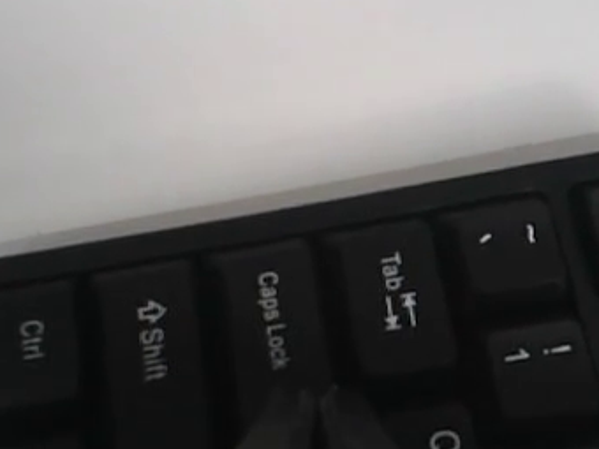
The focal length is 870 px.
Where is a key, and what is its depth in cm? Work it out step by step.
Pixel: (402, 335)
Edges: (378, 227), (410, 373)
Size in the image = √((410 − 378)² + (373 − 227)²) = 149 px
True size ≈ 2.4 cm
Depth = focal length × true size / size in the image = 870 × 2.4 / 149 = 14.0 cm
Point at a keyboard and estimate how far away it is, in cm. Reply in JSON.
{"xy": [559, 333], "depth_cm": 13.0}
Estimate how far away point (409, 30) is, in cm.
16.9
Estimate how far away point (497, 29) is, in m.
0.169
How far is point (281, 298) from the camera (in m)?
0.134
